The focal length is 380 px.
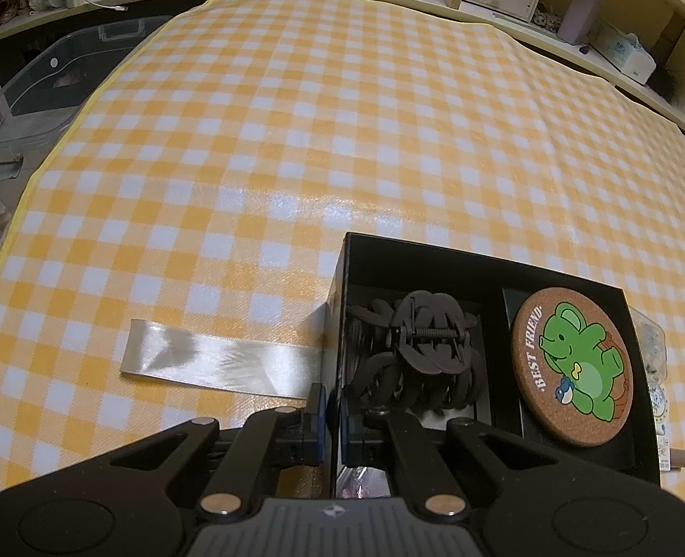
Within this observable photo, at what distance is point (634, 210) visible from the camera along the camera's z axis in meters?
0.37

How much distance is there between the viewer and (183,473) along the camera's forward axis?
2.60 inches

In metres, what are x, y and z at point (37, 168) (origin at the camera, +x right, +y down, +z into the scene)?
(-0.257, -0.100, 0.235)

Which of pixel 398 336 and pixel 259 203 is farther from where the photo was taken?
pixel 259 203

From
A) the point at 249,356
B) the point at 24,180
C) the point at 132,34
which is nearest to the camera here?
the point at 249,356

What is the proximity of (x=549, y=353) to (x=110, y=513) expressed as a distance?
203 mm

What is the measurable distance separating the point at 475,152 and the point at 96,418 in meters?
0.38

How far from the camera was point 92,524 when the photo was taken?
0.04 m

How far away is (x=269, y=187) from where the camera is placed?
0.899ft

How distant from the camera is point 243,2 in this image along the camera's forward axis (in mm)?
440

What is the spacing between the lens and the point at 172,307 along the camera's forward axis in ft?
0.71

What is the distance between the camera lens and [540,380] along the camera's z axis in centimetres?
17.0

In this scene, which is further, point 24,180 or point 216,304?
point 24,180

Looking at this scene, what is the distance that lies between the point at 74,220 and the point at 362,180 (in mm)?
226

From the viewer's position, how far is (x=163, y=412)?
18.3cm

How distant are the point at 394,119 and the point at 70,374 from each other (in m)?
0.34

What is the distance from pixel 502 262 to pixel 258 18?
1.480ft

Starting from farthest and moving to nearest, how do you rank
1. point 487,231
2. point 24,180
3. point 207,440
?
point 24,180, point 487,231, point 207,440

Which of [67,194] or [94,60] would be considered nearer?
[67,194]

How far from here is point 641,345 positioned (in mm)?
254

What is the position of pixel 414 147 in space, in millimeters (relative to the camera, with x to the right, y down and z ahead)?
(65, -119, 328)

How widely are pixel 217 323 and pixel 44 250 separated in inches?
5.82

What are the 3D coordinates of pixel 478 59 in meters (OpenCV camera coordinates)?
(0.193, -0.313, 0.448)
